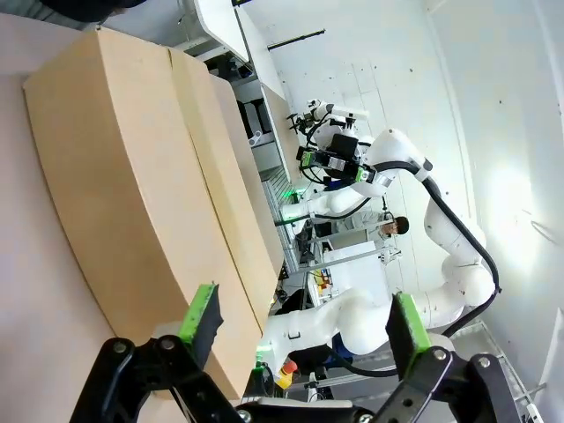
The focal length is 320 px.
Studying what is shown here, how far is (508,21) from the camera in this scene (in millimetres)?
1548

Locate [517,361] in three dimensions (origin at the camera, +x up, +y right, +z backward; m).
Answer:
(-1.475, 2.394, -2.364)

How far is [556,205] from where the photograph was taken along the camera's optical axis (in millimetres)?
1628

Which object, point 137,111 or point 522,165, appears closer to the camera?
point 137,111

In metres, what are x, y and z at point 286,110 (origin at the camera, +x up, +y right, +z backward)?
(0.791, 0.038, -2.304)

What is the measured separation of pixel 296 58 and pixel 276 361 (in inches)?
120.47

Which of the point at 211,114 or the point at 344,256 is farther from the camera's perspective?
the point at 344,256

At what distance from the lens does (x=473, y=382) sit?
82 millimetres

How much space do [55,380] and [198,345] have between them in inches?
7.37

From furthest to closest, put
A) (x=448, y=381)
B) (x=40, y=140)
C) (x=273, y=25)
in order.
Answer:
(x=273, y=25) > (x=40, y=140) > (x=448, y=381)

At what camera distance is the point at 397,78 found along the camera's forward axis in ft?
9.825

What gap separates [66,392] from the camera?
0.192 metres

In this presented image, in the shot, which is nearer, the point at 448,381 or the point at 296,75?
the point at 448,381

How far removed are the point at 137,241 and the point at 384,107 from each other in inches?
130.65

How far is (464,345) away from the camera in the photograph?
2.931m

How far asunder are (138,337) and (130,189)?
0.147m

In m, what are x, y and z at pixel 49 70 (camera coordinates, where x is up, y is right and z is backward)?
(0.123, -0.194, -0.197)

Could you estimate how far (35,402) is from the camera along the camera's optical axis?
0.519 feet

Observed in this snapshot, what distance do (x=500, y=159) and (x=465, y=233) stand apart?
2350mm

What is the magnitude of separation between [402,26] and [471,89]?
995 millimetres

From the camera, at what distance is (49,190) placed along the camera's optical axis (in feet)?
0.772

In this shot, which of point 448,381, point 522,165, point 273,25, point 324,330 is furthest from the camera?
point 273,25

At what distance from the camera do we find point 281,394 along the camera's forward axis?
0.959m
